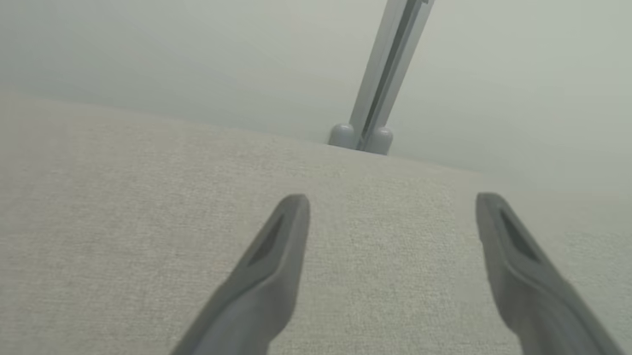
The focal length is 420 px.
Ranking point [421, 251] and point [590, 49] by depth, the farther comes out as point [590, 49].
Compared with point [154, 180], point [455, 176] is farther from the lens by 11 centimeters.
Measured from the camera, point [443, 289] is 28 centimeters away.
